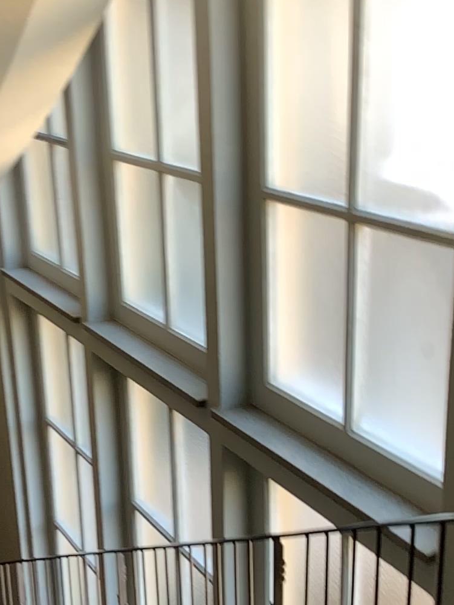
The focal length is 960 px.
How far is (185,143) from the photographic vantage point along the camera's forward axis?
4.70m

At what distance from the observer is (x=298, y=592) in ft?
10.5

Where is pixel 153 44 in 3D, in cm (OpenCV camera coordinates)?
(-35, -125, 481)

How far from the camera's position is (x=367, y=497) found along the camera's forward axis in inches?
136

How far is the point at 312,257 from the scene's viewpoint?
3794mm

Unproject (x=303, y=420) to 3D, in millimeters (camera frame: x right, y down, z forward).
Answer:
(314, 483, 3900)

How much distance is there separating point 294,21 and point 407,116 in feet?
2.54

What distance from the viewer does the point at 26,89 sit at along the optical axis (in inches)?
170

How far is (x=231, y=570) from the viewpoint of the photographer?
3932 mm

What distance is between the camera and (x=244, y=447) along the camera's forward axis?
4.17 m

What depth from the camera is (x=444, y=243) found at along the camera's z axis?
311cm

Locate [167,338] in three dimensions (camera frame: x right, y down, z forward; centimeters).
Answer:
(-31, 19, 502)

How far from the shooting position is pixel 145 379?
4.96 m
